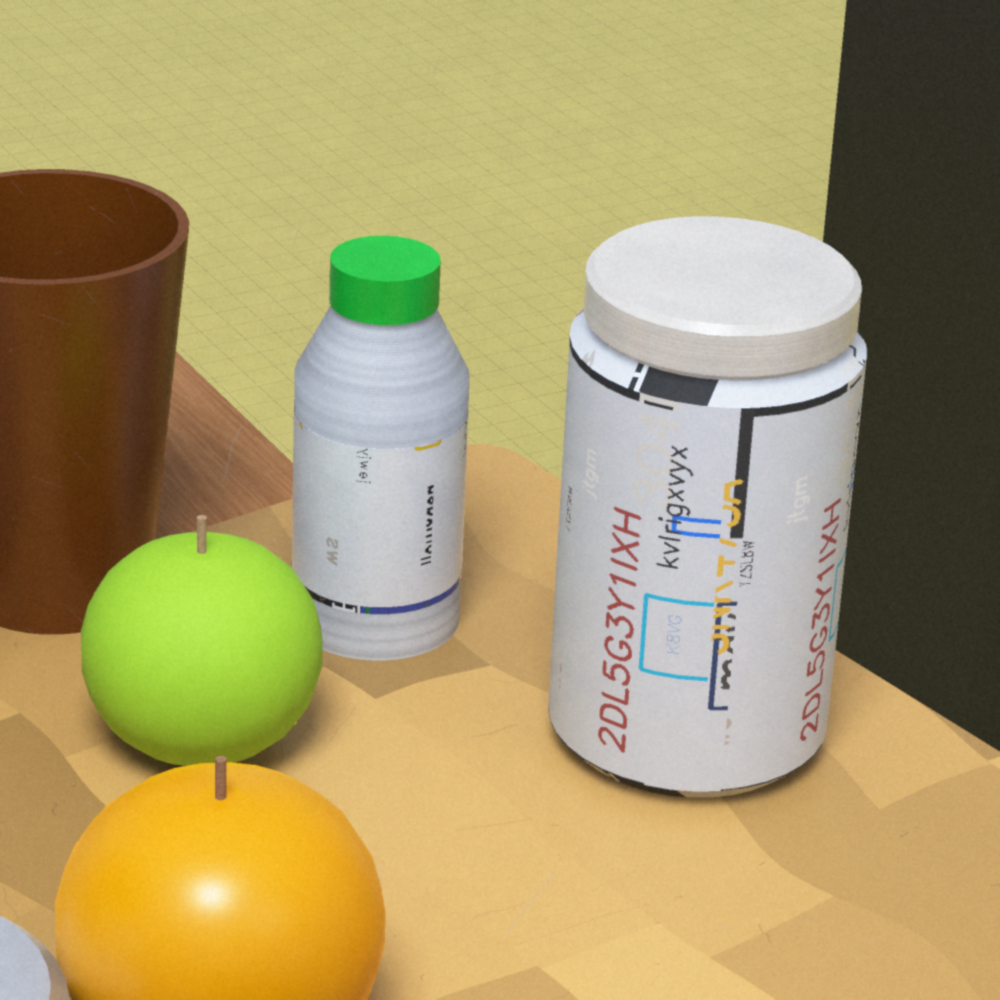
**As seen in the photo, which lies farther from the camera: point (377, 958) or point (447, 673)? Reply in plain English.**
Ranking point (377, 958) and point (447, 673) by depth, the farther comes out as point (447, 673).

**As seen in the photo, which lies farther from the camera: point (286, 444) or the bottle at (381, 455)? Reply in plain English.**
Ranking point (286, 444) and the bottle at (381, 455) by depth, the farther comes out as point (286, 444).

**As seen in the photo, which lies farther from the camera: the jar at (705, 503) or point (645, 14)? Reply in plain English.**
Ranking the jar at (705, 503) and point (645, 14) by depth, the farther comes out as point (645, 14).

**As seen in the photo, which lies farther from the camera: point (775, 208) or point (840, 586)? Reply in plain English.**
Ranking point (775, 208) and point (840, 586) by depth, the farther comes out as point (775, 208).

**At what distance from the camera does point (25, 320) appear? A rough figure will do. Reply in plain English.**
Point (25, 320) sits 86 cm from the camera.

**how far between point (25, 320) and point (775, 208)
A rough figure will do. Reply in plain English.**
A string stretched from point (25, 320) to point (775, 208) would measure 208 cm.

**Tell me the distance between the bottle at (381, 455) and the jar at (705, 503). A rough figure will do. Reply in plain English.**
The estimated distance from the jar at (705, 503) to the bottle at (381, 455) is 11 cm.

